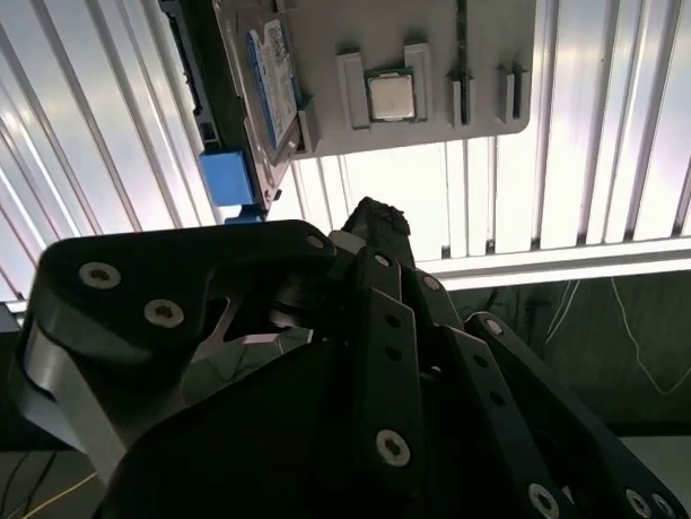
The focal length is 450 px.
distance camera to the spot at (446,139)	0.35 m
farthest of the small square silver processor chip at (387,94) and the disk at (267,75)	The small square silver processor chip
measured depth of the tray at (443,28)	0.30 m
